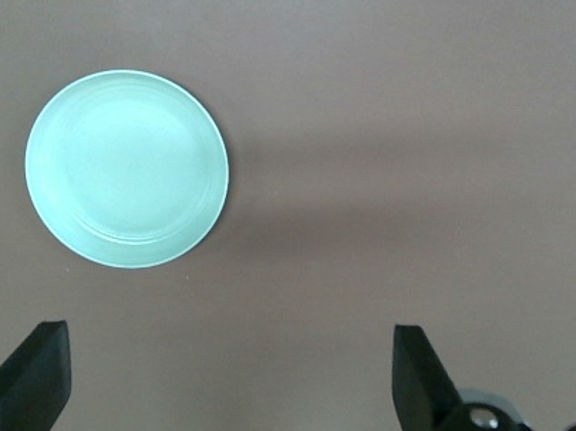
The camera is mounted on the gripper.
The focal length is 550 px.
Input: Give me the width of the blue plate, please.
Output: 7.8 inches
